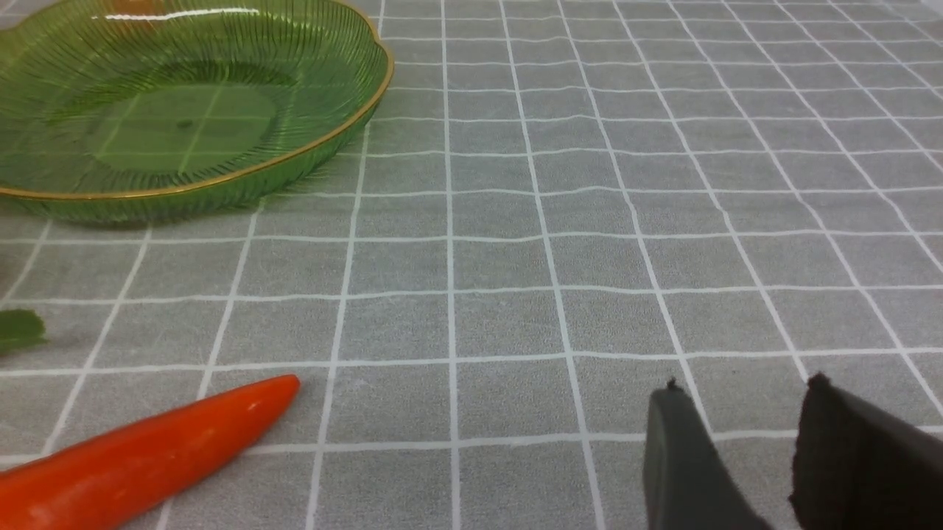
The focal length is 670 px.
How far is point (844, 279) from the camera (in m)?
0.31
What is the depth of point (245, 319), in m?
0.28
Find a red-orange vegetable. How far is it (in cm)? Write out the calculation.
Position in the image: (86, 488)
Edge pixels: (137, 421), (166, 498)
Size in the image = sqrt((166 - 137)^2 + (498 - 421)^2) = 82 px
Real size: about 2.6 cm
Depth = focal length * real size / size in the image = 670 * 2.6 / 82 = 21.2 cm
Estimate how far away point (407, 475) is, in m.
0.23
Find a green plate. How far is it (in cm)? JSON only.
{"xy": [181, 101], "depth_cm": 41.1}
